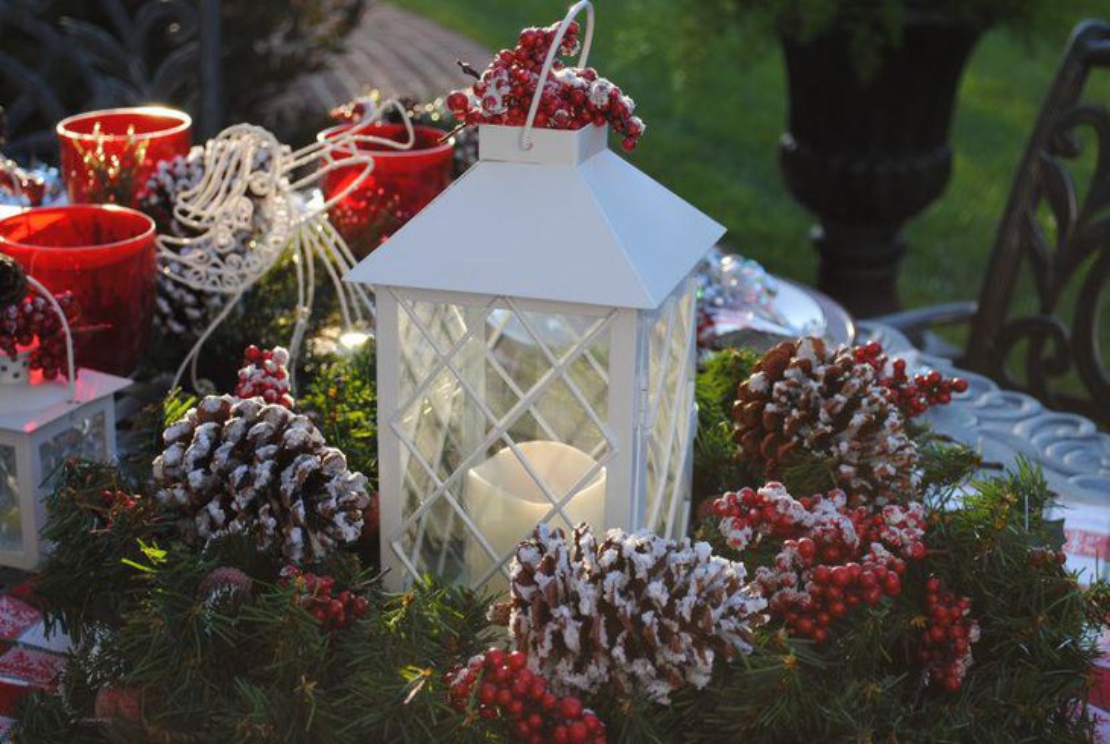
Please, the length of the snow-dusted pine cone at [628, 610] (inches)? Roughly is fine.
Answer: Roughly 4 inches.
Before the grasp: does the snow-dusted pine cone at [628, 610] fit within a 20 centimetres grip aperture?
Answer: yes
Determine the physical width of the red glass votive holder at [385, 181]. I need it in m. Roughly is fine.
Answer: The red glass votive holder at [385, 181]: about 0.09 metres.
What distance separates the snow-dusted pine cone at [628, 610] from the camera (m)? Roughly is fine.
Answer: That's 0.93 metres.
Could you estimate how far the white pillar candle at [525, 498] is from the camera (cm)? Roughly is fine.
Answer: Depth: 109 centimetres.
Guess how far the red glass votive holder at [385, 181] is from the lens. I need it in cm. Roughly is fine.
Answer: The depth is 133 centimetres.
